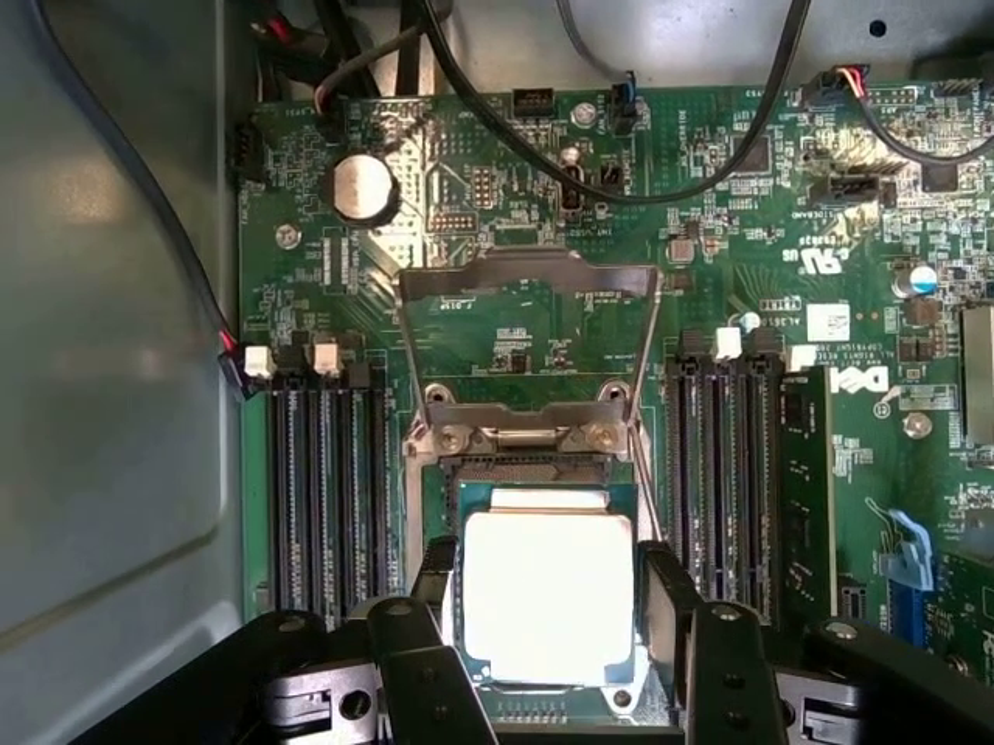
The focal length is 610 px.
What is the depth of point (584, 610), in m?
0.137
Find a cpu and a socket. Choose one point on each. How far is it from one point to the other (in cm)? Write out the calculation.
Cpu: pixel (549, 587), depth ≈ 13.8 cm
Socket: pixel (536, 464), depth ≈ 18.5 cm
Offset in the image plane ≈ 2.1 cm
Depth offset = 18.5 - 13.8 = 4.7 cm
Distance = √(offset in the image plane² + depth offset²) = √(2.1² + 4.7²) = 5.1 cm
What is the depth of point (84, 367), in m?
0.127
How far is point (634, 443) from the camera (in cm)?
18.5
